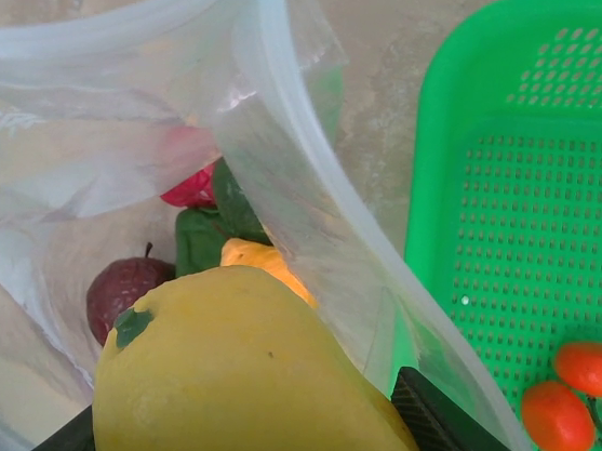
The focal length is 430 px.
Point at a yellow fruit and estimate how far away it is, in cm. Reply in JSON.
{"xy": [236, 405], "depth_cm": 7.2}
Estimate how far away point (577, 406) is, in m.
0.255
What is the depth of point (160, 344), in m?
0.078
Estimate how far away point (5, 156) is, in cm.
37.9
